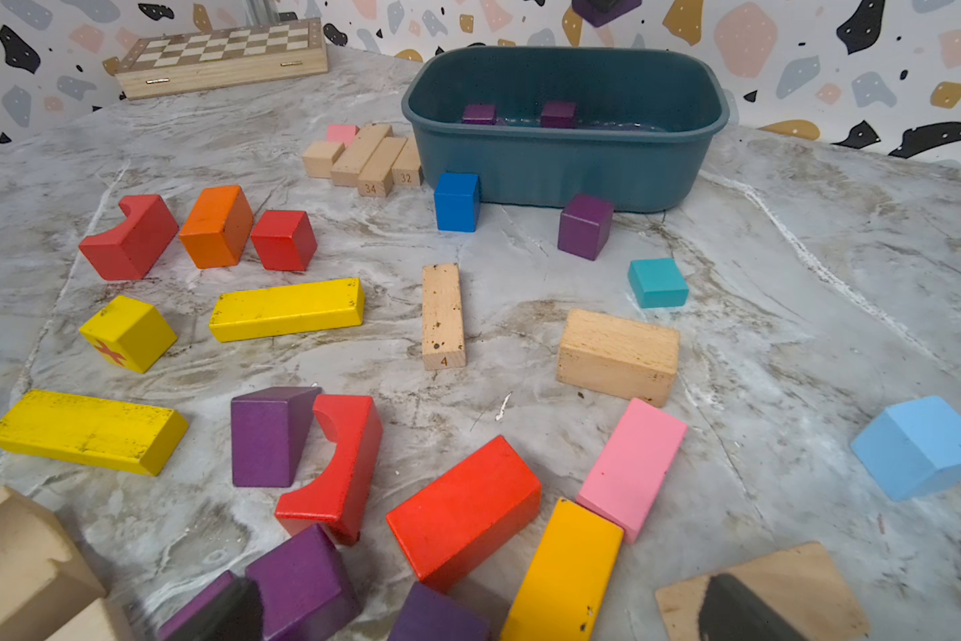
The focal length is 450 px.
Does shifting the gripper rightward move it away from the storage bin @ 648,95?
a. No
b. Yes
a.
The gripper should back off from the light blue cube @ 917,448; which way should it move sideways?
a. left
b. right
a.
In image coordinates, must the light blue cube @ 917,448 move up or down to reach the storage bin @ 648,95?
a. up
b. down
a.
